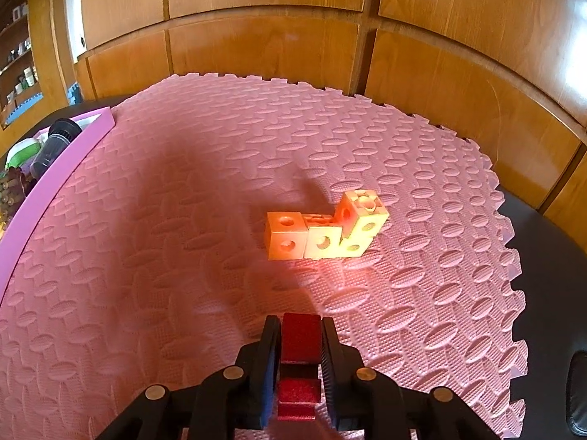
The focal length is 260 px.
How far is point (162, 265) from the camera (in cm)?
14.4
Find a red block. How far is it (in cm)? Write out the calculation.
Location: (301, 329)
Opposite edges: (282, 338), (321, 339)
Size in pixels = √((321 - 282)² + (339 - 338)²) = 39 px
Physical size ≈ 1.6 cm
Distance from the camera = focal length × physical size / size in pixels = 260 × 1.6 / 39 = 10.7 cm
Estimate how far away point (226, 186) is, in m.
0.187
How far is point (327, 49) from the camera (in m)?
0.285
